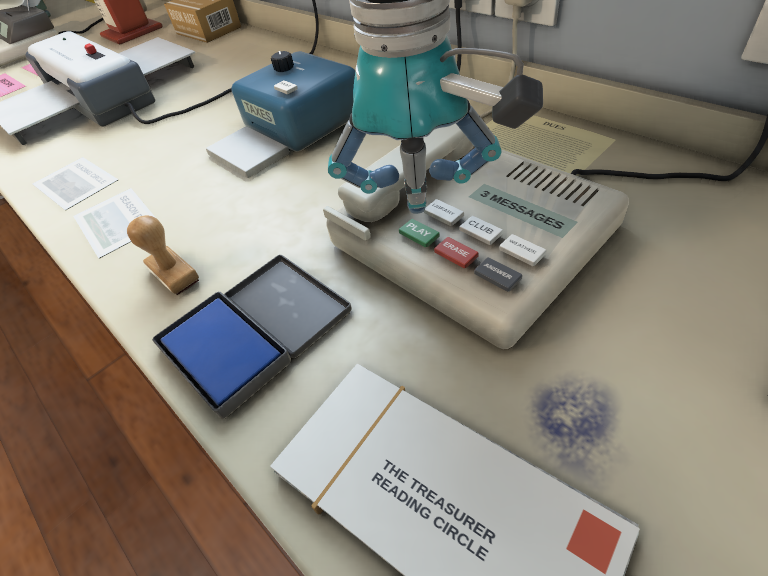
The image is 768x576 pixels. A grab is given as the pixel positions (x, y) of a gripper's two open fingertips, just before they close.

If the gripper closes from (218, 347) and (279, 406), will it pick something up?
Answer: No

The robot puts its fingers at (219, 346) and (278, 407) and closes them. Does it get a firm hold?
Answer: No

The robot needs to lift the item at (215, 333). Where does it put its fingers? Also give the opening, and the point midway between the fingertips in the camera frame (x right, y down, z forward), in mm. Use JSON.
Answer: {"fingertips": [[174, 381], [263, 323]], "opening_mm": 88, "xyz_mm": [-143, 56, 410]}

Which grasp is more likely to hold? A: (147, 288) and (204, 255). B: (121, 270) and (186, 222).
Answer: B

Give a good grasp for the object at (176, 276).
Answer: [[129, 259], [177, 229]]

